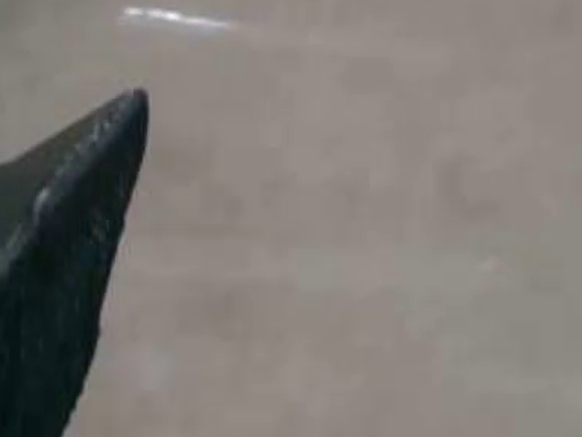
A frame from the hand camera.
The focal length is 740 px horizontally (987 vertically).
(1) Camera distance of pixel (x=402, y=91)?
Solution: Roughly 951 millimetres.
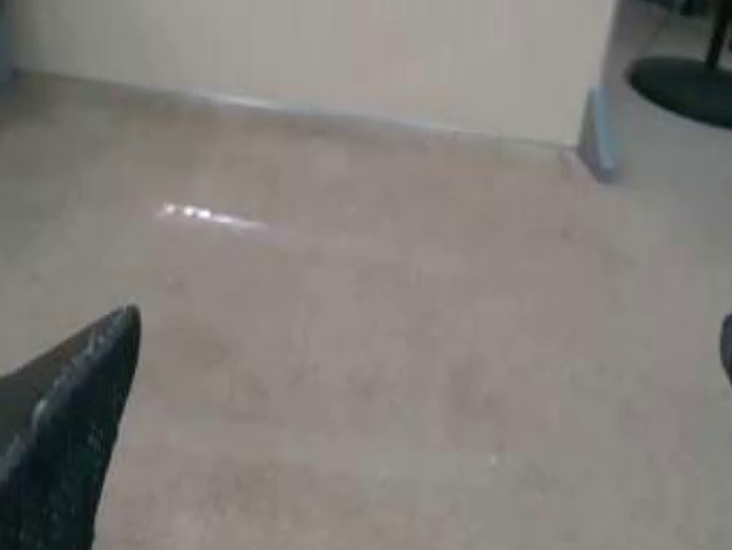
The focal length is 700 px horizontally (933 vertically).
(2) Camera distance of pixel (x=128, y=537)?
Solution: Roughly 605 millimetres.
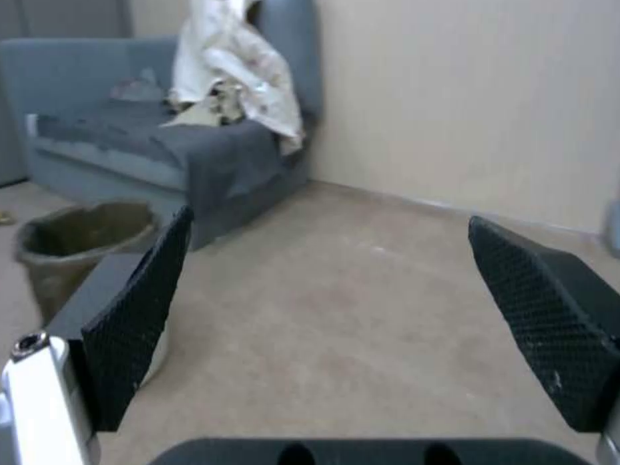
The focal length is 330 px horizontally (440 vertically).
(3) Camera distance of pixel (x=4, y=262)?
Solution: Roughly 1071 millimetres.
